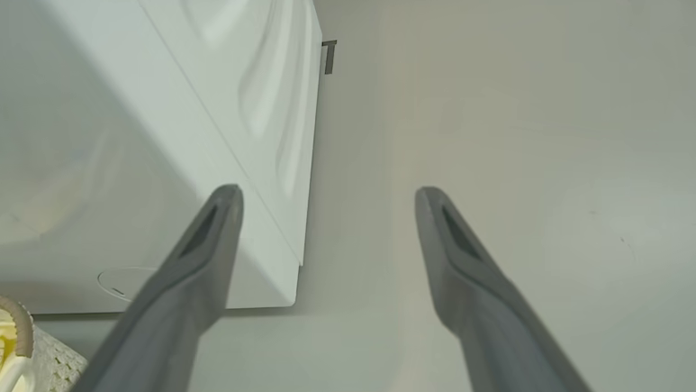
- How far does the camera sit from the spot at (621, 293)? No need to be exact.
- 399 mm
- Looking at this photo, is the spot at (383, 41) or the spot at (372, 372) farther from where the picture was taken?
- the spot at (383, 41)
- Please estimate how far the spot at (422, 162) lies from the spot at (621, 293). No need to be exact.
- 221 mm
